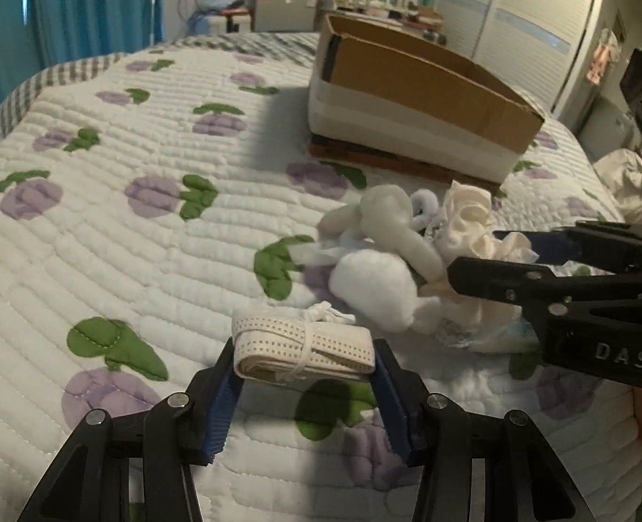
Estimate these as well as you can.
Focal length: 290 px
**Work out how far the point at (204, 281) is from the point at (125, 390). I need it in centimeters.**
7.3 cm

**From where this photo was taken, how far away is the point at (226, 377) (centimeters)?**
8.5 cm

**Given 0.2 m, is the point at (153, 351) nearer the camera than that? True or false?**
True

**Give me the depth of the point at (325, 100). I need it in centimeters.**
19.8 cm

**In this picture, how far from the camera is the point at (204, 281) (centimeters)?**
14.8 cm

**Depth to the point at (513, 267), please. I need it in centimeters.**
10.1 cm

